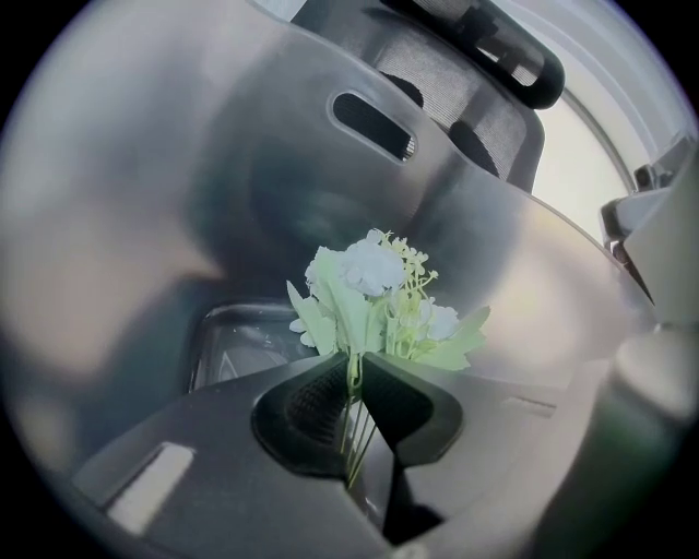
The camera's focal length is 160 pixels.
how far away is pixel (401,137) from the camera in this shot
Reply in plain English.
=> 11.2 cm, roughly.
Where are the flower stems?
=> The stems are between the gripper's black pads.
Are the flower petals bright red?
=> No, they're white.
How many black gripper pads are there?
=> Two.
